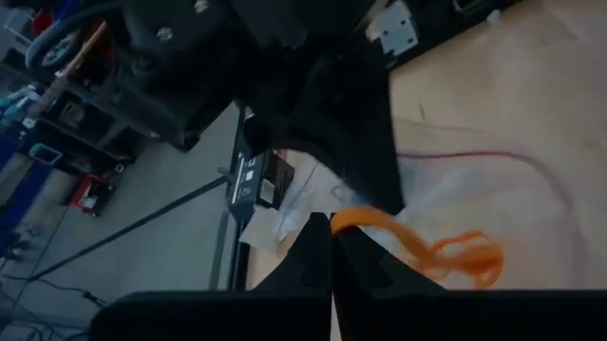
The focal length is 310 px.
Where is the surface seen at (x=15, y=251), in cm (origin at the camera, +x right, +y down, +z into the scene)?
(-342.5, 92.7, 358.9)

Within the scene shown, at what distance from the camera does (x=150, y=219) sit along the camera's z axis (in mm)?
2473

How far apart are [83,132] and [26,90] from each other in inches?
23.33

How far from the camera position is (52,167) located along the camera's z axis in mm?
3340

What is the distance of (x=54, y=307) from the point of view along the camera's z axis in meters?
2.649

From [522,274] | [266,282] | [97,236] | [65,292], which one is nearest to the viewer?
[266,282]

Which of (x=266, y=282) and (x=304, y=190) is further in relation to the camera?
(x=304, y=190)

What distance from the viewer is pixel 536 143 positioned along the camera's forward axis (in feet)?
0.974

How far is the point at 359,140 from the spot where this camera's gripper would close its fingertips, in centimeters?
5.8

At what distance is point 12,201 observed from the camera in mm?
3551

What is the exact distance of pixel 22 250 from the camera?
3.622m

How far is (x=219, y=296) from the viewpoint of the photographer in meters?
0.035

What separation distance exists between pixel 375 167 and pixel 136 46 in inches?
4.56

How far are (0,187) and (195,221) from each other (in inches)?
121.49

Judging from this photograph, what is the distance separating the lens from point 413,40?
0.448 metres

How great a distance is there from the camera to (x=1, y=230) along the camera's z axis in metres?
3.555

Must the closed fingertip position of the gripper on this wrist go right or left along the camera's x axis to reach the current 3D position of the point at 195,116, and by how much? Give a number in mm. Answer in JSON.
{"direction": "left", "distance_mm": 58}

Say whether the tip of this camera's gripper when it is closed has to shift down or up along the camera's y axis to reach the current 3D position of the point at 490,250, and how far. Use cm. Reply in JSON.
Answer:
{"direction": "down", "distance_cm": 5.1}

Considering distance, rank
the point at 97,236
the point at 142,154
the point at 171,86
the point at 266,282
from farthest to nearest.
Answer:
the point at 142,154, the point at 97,236, the point at 171,86, the point at 266,282

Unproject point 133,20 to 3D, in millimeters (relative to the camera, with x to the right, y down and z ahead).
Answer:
(-62, -55, 110)

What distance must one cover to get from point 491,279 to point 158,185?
284.2cm

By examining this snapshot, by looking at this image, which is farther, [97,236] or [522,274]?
[97,236]

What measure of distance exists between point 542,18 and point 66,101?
12.407 ft

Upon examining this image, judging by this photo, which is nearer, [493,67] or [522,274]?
[522,274]

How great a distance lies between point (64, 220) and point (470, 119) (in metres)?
4.975

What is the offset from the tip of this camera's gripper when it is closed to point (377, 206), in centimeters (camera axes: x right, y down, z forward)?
(2.7, -0.2, 5.1)

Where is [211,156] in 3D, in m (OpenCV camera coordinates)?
(-0.720, -0.125, 2.357)
